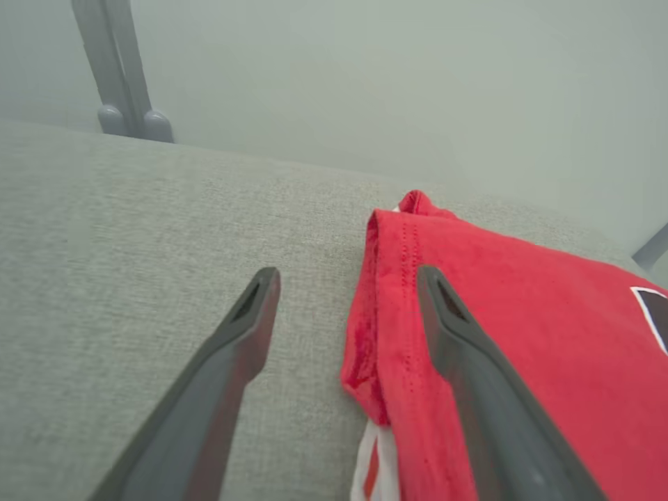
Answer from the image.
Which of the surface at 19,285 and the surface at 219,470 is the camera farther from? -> The surface at 19,285.
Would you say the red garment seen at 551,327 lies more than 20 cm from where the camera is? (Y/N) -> N.
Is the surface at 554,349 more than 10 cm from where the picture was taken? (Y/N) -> Y.
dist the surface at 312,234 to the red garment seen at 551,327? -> 13.2 cm.
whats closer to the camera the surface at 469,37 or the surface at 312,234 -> The surface at 312,234.
